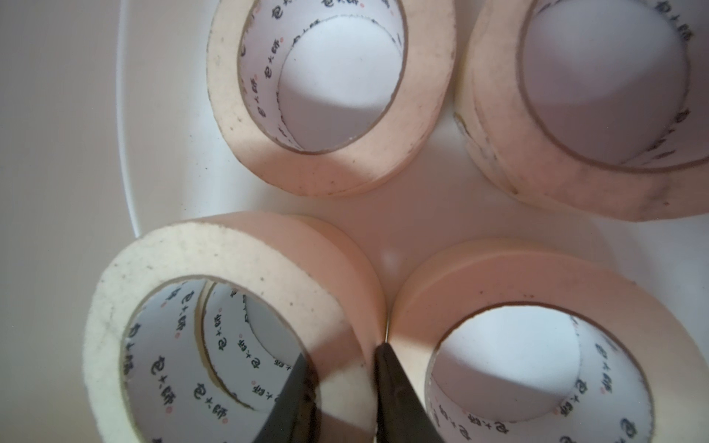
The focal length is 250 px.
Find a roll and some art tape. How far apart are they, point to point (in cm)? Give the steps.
Roll: pixel (257, 30), depth ≈ 12.0 cm
Art tape: pixel (639, 394), depth ≈ 9.4 cm
Gap in the image plane ≈ 21.3 cm
Depth gap = 12.0 - 9.4 = 2.6 cm
Straight-line distance = √(gap in the image plane² + depth gap²) = √(21.3² + 2.6²) = 21.5 cm
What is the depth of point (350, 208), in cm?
14.5
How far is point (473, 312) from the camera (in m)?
0.096
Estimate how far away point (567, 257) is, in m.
0.091
